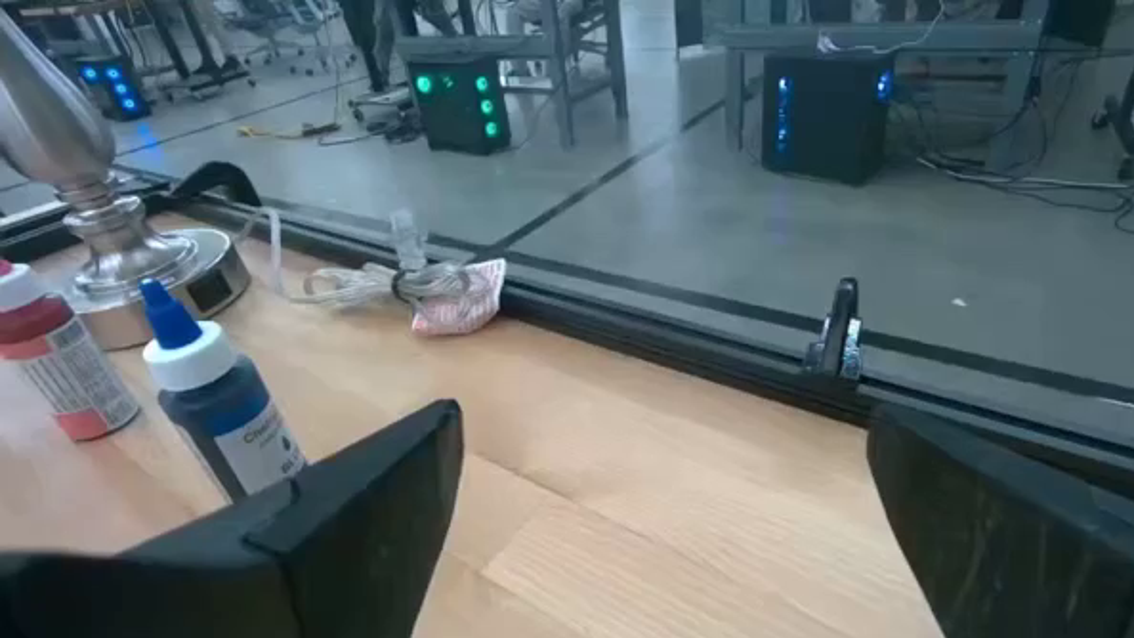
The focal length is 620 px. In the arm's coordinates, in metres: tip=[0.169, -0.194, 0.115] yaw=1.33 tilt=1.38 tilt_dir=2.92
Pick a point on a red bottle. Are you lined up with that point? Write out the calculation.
Red bottle: pixel (48, 342)
Where the gripper would land if lowered vertically: below the image
Error right in the image ≈ -0.311 m
Error up in the image ≈ 0.188 m
Image right, in the arm's axes = (cos(yaw), sin(yaw)) = (cos(1.33), sin(1.33)) = (0.238, 0.971)
Image up, in the arm's axes = (-sin(yaw), cos(yaw)) = (-0.971, 0.238)
Move = error right × image right + error up × image up = -0.311 × (0.238, 0.971) + 0.188 × (-0.971, 0.238) = (-0.257, -0.257) m
New position = tip + move = (0.169, -0.194) + (-0.257, -0.257) = (-0.088, -0.451) m
Distance to move = √((-0.257)² + (-0.257)²) = 0.363 m
Lined up (within 0.02 m)? 0.363 ≥ 0.02, so no
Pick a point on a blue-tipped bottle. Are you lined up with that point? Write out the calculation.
Blue-tipped bottle: pixel (214, 398)
Where the gripper would land if lowered vertically: below the image
Error right in the image ≈ -0.168 m
Error up in the image ≈ 0.105 m
Image right, in the arm's axes = (cos(yaw), sin(yaw)) = (cos(1.33), sin(1.33)) = (0.238, 0.971)
Image up, in the arm's axes = (-sin(yaw), cos(yaw)) = (-0.971, 0.238)
Move = error right × image right + error up × image up = -0.168 × (0.238, 0.971) + 0.105 × (-0.971, 0.238) = (-0.142, -0.138) m
New position = tip + move = (0.169, -0.194) + (-0.142, -0.138) = (0.027, -0.332) m
Distance to move = √((-0.142)² + (-0.138)²) = 0.198 m
Lined up (within 0.02 m)? 0.198 ≥ 0.02, so no
